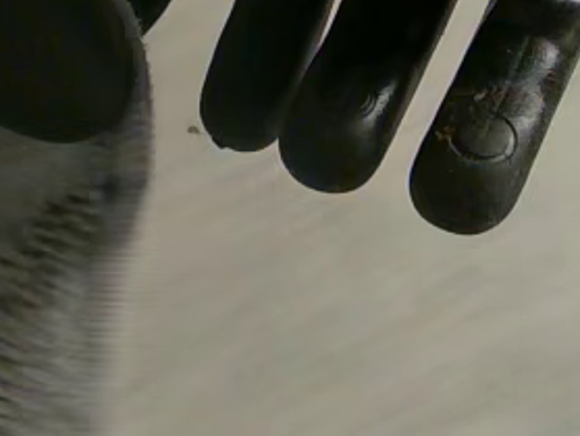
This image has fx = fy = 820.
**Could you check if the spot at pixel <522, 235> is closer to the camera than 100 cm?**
Yep

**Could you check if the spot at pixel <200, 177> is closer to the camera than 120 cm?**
Yep

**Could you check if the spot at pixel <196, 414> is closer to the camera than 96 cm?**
Yep

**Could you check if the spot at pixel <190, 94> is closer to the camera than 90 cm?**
Yep

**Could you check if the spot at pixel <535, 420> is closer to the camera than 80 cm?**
Yep

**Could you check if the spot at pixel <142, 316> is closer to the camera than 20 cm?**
Nope

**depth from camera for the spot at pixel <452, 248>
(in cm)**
56.6

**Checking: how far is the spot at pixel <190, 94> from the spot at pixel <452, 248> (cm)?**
20.5

